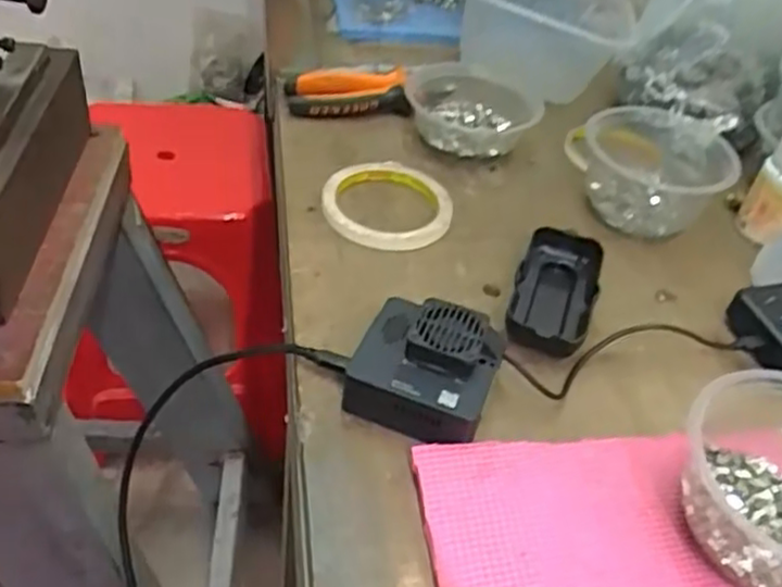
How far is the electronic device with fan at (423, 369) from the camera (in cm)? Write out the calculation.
Opposite edges: (354, 351), (486, 398)
Real size ≈ 8.0 cm
Size in pixels = √((486 - 354)² + (398 - 351)²) = 140 px
Focal length ≈ 750 px
Depth = focal length · real size / size in pixels = 750 · 8.0 / 140 = 42.9 cm
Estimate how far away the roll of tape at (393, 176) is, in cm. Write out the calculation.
Opposite edges: (321, 206), (453, 206)
Real size ≈ 10.0 cm
Size in pixels = 453 - 321 = 132 px
Depth = focal length · real size / size in pixels = 750 · 10.0 / 132 = 56.8 cm
